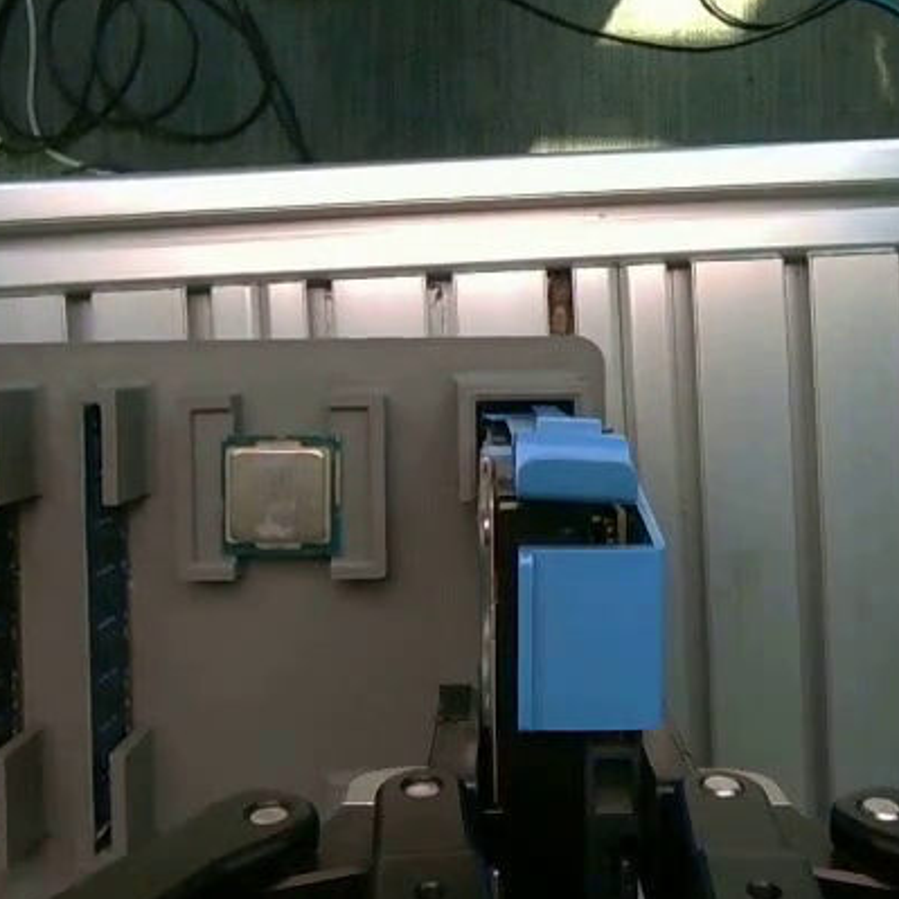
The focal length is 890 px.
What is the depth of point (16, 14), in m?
1.117
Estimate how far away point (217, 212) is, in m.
0.293
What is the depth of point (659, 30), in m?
1.135
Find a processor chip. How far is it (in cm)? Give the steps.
Position in the image: (278, 505)
Edge pixels: (280, 438), (280, 555)
Span in the image = 555 - 438 = 117 px
Real span: about 3.6 cm
Distance = focal length * real span / span in the image = 890 * 3.6 / 117 = 27.4 cm
